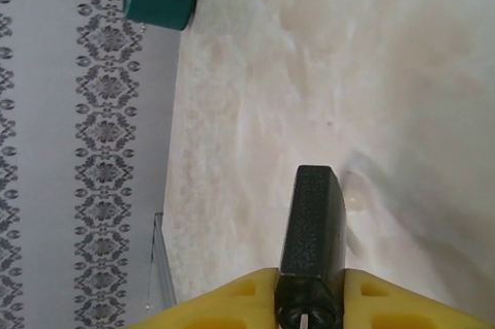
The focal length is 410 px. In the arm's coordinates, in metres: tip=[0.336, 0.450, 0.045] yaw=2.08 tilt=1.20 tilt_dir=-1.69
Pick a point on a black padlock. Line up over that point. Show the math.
Black padlock: pixel (316, 228)
Where the gripper would land: (413, 278)
Gap right in the image ≈ 0.015 m (measured parallel to the ground, though from here the point appears left of the landing spot)
Gap up in the image ≈ 0.016 m
Image right, in the arm's axes = (cos(yaw), sin(yaw)) = (cos(2.08), sin(2.08)) = (-0.487, 0.873)
Image up, in the arm's axes = (-sin(yaw), cos(yaw)) = (-0.873, -0.487)
Move = gap right × image right + gap up × image up = 0.015 × (-0.487, 0.873) + 0.016 × (-0.873, -0.487) = (-0.021, 0.005) m
Goal = tip + move = (0.336, 0.450) + (-0.021, 0.005) = (0.315, 0.455) m
Distance to move = √((-0.021)² + 0.005²) = 0.022 m
Lined up before moving (within 0.02 m)? 0.022 ≥ 0.02, so no
